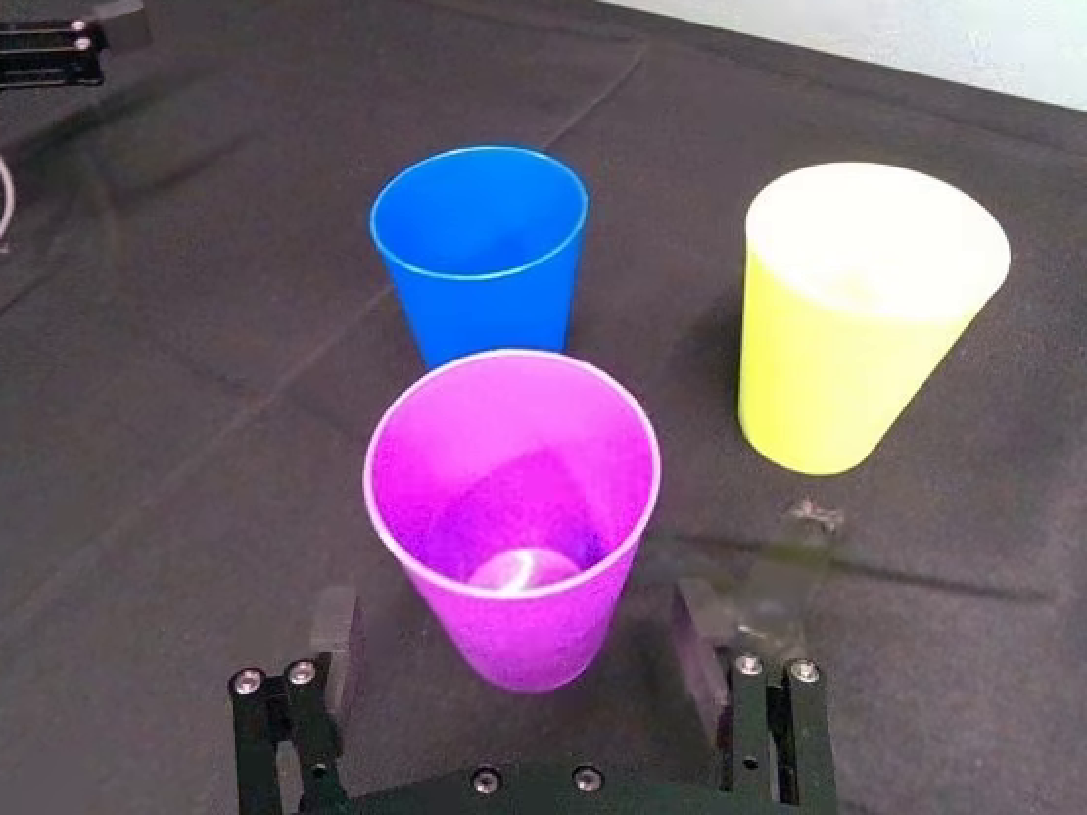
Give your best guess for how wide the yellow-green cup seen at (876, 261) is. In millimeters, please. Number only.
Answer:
60
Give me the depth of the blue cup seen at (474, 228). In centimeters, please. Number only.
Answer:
26.9
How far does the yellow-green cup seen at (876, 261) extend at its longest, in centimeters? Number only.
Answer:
8.9
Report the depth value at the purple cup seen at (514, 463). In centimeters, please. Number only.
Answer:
21.2
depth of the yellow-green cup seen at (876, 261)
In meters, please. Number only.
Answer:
0.231
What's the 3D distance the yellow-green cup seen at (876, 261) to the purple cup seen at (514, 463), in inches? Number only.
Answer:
5.0
